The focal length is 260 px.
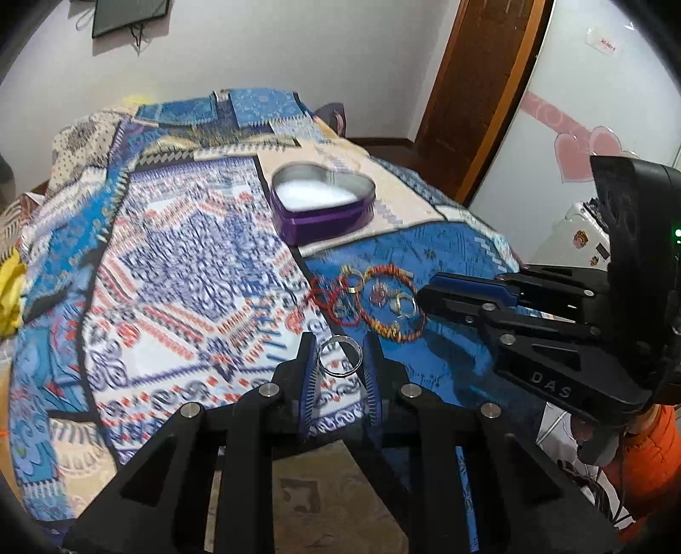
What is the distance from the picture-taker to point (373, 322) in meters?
0.177

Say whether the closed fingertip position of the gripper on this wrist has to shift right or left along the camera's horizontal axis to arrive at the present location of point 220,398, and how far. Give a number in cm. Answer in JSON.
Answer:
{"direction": "left", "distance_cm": 5.7}

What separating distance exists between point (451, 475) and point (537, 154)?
120.5cm

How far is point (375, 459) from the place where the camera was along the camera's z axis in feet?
0.358

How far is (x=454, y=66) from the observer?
4.450 ft

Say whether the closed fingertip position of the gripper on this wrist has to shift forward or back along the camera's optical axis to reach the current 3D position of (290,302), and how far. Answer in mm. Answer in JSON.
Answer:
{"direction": "forward", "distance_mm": 46}

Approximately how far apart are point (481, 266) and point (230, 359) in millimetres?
224

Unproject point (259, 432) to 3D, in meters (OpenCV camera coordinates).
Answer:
(-0.022, 0.042, 0.059)

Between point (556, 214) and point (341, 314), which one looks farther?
point (556, 214)

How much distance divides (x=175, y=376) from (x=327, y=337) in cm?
9.5

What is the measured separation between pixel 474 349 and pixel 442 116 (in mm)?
2100

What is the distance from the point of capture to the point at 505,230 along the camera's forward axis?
3.419 feet

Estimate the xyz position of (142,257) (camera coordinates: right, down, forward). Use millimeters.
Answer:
(-158, -14, 165)

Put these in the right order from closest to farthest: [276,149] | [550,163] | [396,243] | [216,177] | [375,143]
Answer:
1. [396,243]
2. [216,177]
3. [276,149]
4. [550,163]
5. [375,143]

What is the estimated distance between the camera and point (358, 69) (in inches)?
52.64

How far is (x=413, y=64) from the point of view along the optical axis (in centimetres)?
145.2

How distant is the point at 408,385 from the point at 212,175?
0.980 feet

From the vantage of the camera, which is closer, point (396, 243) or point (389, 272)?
point (389, 272)

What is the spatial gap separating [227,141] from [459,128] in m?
1.871

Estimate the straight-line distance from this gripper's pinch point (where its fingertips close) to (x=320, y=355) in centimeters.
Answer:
3.0

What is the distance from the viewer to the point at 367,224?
24.6 centimetres

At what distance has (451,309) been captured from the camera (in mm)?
137

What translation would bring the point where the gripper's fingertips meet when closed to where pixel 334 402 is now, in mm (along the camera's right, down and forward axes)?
(-3, 36, 2)

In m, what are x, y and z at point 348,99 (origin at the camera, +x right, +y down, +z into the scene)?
(0.051, -1.199, 1.503)

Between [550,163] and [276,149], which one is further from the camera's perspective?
[550,163]

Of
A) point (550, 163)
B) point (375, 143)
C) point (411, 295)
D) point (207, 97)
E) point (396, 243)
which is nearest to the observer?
point (411, 295)

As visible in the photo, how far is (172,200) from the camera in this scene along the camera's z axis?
0.232 meters
